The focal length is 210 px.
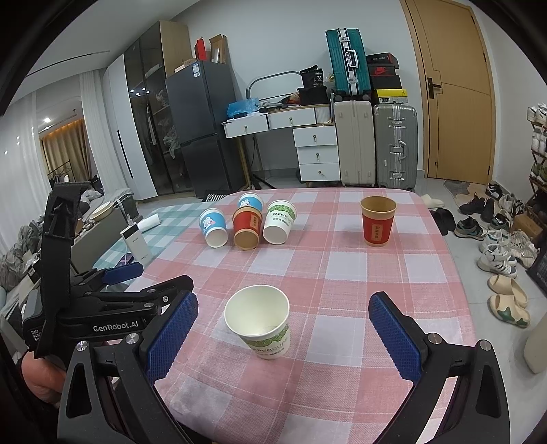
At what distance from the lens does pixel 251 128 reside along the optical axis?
1622 millimetres

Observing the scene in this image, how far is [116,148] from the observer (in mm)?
2195

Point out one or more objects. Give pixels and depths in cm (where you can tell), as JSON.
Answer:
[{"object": "white cup", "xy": [278, 221], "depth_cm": 44.3}, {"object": "blue rabbit cup", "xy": [213, 226], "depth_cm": 47.3}, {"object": "red cup", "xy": [377, 220], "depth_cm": 35.9}, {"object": "pink checked tablecloth", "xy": [341, 279], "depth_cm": 34.6}, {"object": "green band", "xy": [268, 341]}]

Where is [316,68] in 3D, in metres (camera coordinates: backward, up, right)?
(-1.256, 1.339, 0.271)

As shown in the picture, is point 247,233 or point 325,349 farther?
point 247,233

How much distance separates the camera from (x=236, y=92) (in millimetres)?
1898

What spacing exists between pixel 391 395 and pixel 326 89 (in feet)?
6.187

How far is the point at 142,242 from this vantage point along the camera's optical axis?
639mm

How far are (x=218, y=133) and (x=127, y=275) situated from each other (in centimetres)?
192.8

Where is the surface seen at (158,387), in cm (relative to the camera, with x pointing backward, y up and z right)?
(-20.8, -22.2, -18.2)

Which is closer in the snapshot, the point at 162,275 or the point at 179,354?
the point at 179,354

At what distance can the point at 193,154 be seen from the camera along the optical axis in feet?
6.358

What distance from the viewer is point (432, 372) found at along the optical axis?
46 mm

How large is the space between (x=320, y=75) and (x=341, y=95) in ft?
0.784

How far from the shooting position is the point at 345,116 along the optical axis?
1.372 m

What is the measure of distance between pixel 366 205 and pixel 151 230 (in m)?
0.966

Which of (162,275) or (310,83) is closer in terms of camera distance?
(162,275)

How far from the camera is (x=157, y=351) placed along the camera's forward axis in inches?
2.56
